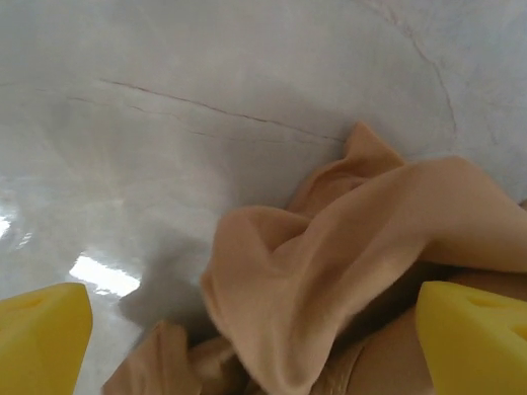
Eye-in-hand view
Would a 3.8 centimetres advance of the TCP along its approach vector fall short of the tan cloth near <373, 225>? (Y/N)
N
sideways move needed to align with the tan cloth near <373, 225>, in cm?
3.1 centimetres to the right
